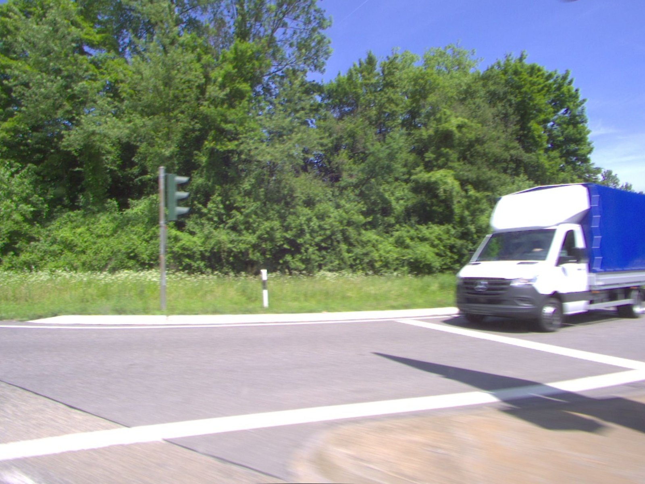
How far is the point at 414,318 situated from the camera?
1067cm

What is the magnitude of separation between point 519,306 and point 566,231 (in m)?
2.21

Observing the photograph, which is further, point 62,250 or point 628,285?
point 62,250

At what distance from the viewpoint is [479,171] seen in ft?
98.1

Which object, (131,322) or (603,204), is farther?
(603,204)

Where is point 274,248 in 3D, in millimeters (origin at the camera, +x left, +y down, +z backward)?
(2567, 328, -20902)

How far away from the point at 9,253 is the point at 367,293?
16.8 metres

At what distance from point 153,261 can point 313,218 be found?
864 centimetres

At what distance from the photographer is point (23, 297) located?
12943 mm

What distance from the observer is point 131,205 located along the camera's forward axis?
27524 mm

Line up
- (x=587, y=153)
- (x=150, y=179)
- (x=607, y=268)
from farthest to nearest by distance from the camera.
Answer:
(x=587, y=153), (x=150, y=179), (x=607, y=268)

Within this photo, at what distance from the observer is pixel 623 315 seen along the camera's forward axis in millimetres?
10780

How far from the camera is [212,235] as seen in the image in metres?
20.0

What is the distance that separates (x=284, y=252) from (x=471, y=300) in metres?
14.1

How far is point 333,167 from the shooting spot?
28.4m

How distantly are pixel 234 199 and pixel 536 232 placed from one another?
49.3 feet

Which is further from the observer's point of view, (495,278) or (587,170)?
(587,170)

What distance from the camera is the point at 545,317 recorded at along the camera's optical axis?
8.12 metres

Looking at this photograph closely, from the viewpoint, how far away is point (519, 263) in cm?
866

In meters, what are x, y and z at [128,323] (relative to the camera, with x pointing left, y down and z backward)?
(4.46, 1.79, -8.85)

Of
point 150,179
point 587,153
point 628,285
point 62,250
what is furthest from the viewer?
point 587,153

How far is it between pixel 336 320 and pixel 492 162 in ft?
87.0

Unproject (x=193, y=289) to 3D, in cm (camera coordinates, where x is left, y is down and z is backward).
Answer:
(460, 163, -1383)
